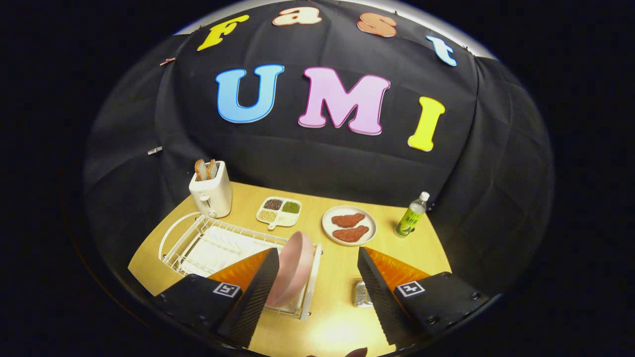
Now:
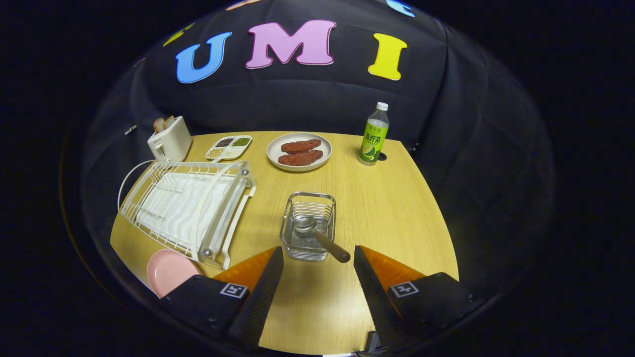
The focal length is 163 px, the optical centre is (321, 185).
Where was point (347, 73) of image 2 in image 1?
[390, 144]
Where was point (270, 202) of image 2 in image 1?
[332, 273]
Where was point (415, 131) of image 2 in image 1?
[434, 195]
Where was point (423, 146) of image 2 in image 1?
[438, 207]
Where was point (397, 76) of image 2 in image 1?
[429, 147]
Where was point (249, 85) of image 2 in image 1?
[299, 144]
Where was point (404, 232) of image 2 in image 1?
hidden
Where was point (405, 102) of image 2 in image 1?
[431, 171]
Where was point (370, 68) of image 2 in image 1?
[410, 139]
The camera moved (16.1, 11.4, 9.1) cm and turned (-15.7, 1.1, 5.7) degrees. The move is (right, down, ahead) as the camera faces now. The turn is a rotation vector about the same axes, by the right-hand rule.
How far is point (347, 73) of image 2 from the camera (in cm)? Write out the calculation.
Match in image 1: (390, 144)
Lens distortion: too large to triangulate
Depth ≈ 48.6 cm
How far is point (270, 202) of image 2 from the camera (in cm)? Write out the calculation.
Match in image 1: (332, 273)
Lens distortion: too large to triangulate
Depth ≈ 35.2 cm
